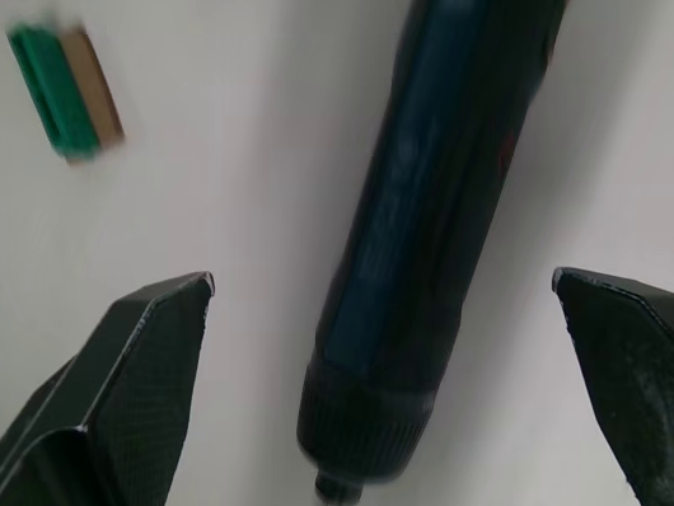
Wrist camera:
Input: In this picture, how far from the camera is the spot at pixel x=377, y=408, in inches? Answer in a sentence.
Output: Measured from the camera, the spot at pixel x=377, y=408 is 5.0in away.
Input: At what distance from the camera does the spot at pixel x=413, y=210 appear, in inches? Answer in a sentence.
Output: Looking through the camera, the spot at pixel x=413, y=210 is about 4.7in away.
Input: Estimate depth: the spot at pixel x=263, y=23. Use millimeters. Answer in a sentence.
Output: The camera is separated from the spot at pixel x=263, y=23 by 166mm.
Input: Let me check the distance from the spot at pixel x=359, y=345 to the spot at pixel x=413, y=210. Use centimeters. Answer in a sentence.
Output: The direct distance between the spot at pixel x=359, y=345 and the spot at pixel x=413, y=210 works out to 3.6cm.
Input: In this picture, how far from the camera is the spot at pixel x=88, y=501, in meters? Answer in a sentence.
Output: The spot at pixel x=88, y=501 appears at a camera distance of 0.061m.
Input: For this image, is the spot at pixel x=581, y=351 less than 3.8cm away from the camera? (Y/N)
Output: N
